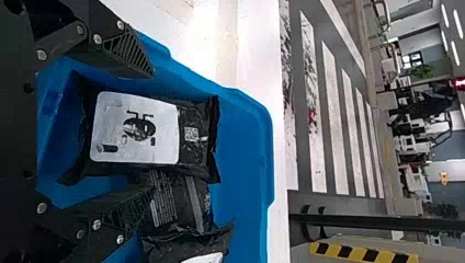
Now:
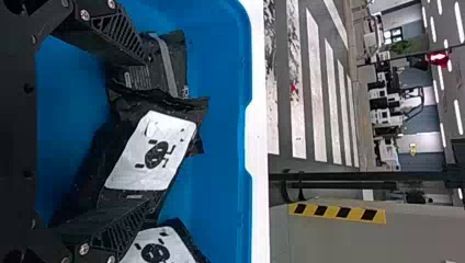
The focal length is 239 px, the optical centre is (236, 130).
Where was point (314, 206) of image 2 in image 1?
[337, 247]
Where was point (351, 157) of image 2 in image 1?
[375, 188]
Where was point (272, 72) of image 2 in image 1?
[290, 107]
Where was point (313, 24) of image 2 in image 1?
[329, 56]
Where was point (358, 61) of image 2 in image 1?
[377, 88]
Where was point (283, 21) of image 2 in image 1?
[299, 56]
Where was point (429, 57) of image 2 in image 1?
[453, 83]
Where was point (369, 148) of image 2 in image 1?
[394, 178]
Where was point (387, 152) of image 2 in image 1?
[415, 182]
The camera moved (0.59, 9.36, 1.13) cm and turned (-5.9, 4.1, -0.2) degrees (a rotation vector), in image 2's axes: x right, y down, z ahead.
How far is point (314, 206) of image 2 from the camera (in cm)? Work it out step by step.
In image 1: (337, 247)
Lens distortion: small
With the camera's turn undone = (337, 247) rotated by (5.9, -4.1, 0.2) degrees = (313, 216)
Shift in y = 216 − 206 = 10 px
Pixels from centre = 216 − 130 = 86 px
Depth = (focal length × move down − pixels from centre × move ahead) ÷ shift = (239 × 9.36 − 86 × 1.13) ÷ 10 = (2237.04 − 97.18) ÷ 10 = 2139.86 ÷ 10 = 214.0 cm
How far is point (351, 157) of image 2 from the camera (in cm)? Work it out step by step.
In image 1: (375, 188)
Lens distortion: small
With the camera's turn undone = (375, 188) rotated by (5.9, -4.1, 0.2) degrees = (350, 161)
Shift in y = 161 − 157 = 4 px, too small to triangulate
Estimated depth ≈ 489.1 cm
